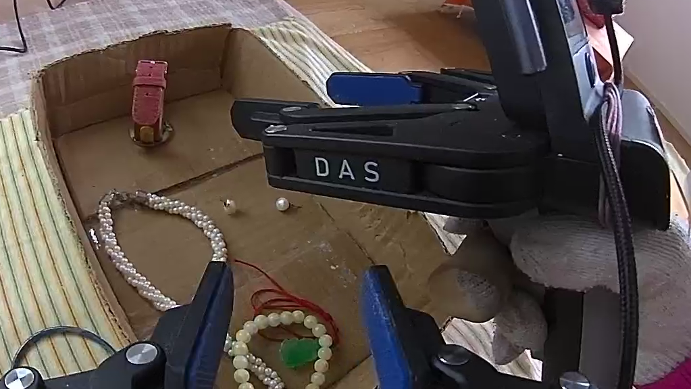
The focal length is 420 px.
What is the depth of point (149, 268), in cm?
22.9
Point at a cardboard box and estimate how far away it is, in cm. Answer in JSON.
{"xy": [61, 122], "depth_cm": 26.3}
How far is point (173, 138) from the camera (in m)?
0.296
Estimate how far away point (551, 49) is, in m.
0.084
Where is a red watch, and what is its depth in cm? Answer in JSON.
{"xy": [148, 98], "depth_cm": 24.8}
